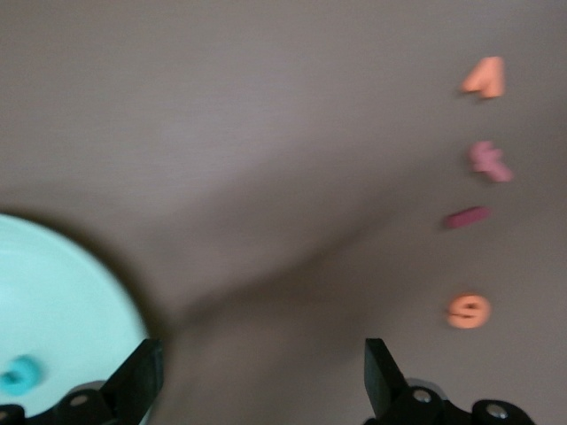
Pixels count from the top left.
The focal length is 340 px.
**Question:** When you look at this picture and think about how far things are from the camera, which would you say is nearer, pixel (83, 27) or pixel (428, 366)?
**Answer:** Pixel (83, 27) is in front.

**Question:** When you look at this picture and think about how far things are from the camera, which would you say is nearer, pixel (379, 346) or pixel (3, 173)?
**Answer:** Pixel (379, 346) is in front.

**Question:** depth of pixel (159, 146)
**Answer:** Around 22 centimeters.

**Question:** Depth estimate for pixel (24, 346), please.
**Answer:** Roughly 22 centimeters.

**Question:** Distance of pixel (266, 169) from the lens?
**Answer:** 22 centimeters.

